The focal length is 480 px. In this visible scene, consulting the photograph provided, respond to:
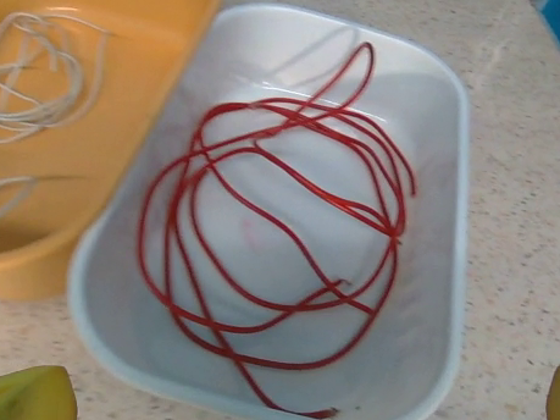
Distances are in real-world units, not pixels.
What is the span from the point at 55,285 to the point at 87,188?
7.3 centimetres

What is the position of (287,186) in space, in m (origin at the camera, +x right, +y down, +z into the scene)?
(0.005, -0.015, 0.304)

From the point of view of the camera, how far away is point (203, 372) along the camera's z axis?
0.770 ft

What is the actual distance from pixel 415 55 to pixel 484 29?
0.188 m

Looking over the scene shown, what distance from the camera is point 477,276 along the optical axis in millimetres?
290

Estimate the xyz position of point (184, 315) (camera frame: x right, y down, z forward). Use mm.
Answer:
(-45, 50, 227)

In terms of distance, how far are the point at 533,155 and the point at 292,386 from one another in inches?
10.16

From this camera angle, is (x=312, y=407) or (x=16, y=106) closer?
(x=312, y=407)

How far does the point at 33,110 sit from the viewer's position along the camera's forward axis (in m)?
0.291

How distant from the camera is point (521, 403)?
249 mm

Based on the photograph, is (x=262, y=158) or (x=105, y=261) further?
(x=262, y=158)

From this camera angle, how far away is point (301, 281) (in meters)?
0.269

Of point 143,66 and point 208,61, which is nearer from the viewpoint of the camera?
point 208,61

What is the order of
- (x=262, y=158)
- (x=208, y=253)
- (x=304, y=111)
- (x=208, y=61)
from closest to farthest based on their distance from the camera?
(x=208, y=253) < (x=208, y=61) < (x=262, y=158) < (x=304, y=111)

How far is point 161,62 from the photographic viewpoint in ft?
1.129

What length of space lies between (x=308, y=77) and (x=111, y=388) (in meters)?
0.229

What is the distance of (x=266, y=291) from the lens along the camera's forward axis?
10.38 inches

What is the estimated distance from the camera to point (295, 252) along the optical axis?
0.915 ft

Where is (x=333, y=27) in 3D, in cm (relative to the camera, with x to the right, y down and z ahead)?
(3.5, -11.7, 30.6)

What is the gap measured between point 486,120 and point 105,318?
312mm

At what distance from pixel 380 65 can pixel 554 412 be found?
0.265 meters

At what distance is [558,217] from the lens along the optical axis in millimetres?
325

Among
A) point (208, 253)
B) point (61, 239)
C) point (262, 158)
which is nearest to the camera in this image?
point (61, 239)
